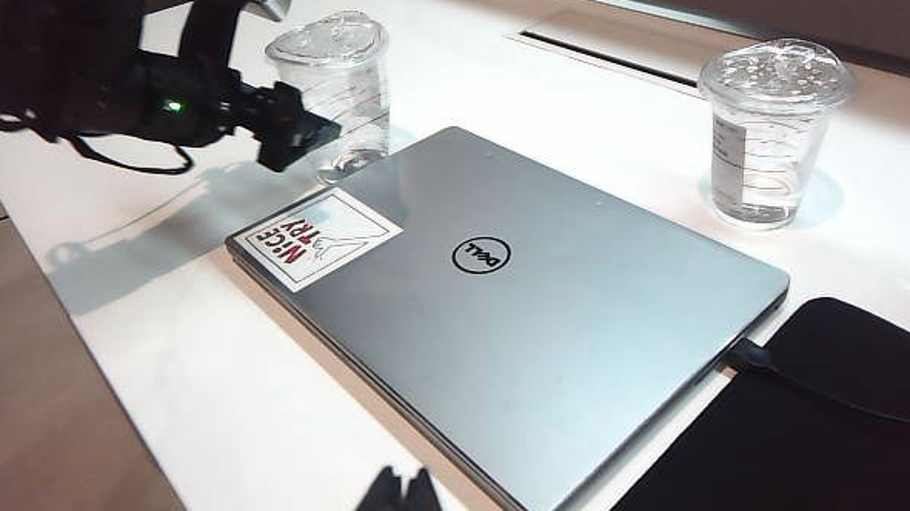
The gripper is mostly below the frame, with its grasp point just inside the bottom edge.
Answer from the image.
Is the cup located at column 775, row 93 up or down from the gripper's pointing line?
down

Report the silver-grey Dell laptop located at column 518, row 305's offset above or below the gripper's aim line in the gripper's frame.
18.6 centimeters down

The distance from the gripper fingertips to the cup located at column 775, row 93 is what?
approx. 42.2 centimeters

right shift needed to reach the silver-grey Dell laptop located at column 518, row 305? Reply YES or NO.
YES

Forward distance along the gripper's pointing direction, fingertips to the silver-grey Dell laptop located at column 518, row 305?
approx. 28.1 centimeters

